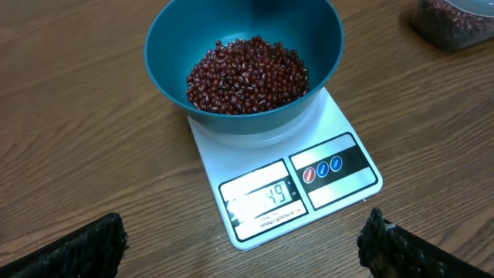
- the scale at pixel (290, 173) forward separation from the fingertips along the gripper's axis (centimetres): 12.8
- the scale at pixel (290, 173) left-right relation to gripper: right
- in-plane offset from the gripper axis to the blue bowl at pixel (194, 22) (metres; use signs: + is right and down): [-0.055, -0.067]
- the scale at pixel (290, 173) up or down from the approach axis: down
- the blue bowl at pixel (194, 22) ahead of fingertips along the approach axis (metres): 0.217
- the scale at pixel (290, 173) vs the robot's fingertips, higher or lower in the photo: higher
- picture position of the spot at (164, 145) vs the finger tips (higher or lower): higher
